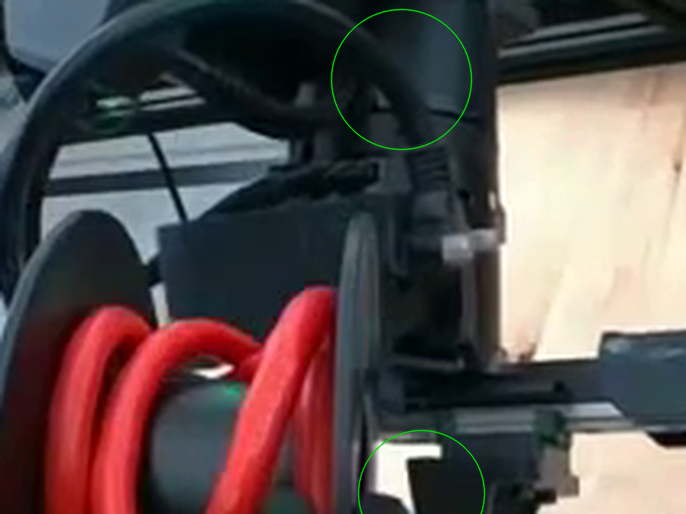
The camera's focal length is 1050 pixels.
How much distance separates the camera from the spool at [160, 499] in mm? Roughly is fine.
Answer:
106
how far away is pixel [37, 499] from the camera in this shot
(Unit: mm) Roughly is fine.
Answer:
103
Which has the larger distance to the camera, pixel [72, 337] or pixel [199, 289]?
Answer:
pixel [199, 289]
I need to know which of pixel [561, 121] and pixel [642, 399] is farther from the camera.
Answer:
pixel [561, 121]
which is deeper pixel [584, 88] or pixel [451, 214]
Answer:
pixel [584, 88]
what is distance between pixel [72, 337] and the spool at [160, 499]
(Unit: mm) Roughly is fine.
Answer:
20
